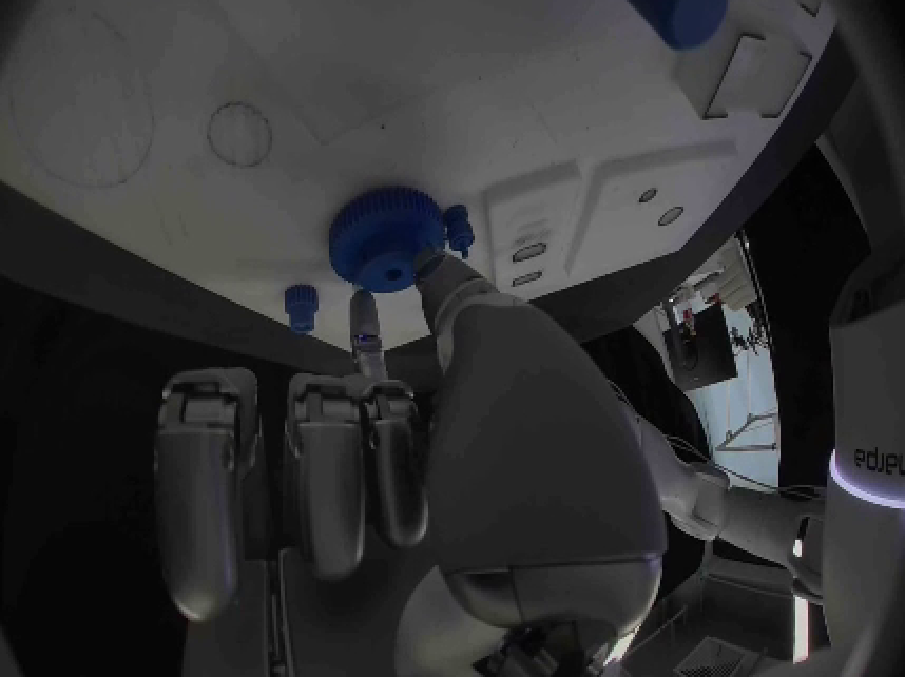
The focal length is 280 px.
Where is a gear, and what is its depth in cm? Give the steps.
Pixel: (387, 237)
Opposite edges: (347, 281), (421, 192)
Apparent size = sqrt((421 - 347)^2 + (281 - 192)^2) = 116 px
Physical size: about 5.2 cm
Depth = focal length * physical size / apparent size = 280 * 5.2 / 116 = 12.6 cm
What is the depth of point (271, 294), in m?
0.166
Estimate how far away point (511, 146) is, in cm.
10.9
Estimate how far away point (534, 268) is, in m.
0.202
